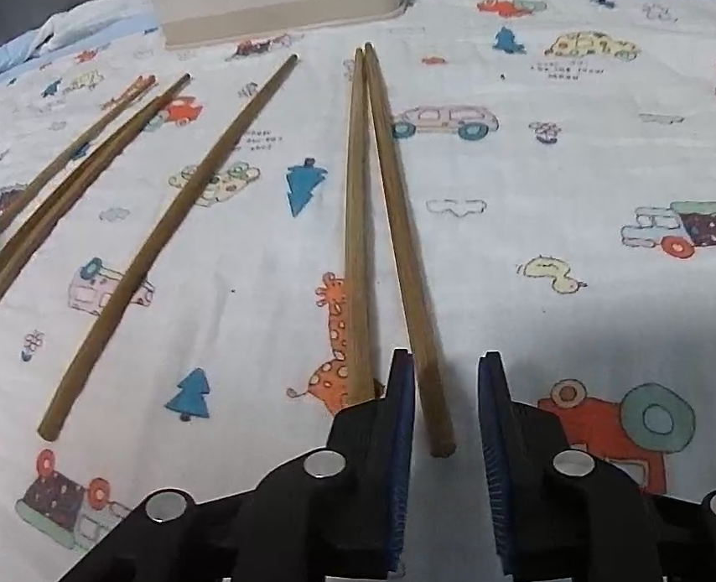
Question: is the point at x=173, y=127 behind the point at x=71, y=414 depth-wise
Return a boolean.
Answer: True

Question: is the point at x=228, y=184 behind the point at x=713, y=435 depth-wise
Return a boolean.
Answer: True

Question: is the point at x=277, y=247 behind the point at x=145, y=201 depth-wise
Return a boolean.
Answer: False

Question: How far from the camera would you say the point at x=656, y=62 is? Use millimetres.
Answer: 221

Question: Can you measure the point at x=656, y=62 to the point at x=713, y=435? Use millimetres.
Answer: 206

Question: Find the real distance, not the image one, between the point at x=228, y=184 and the point at x=71, y=414. Use millimetres.
Answer: 120

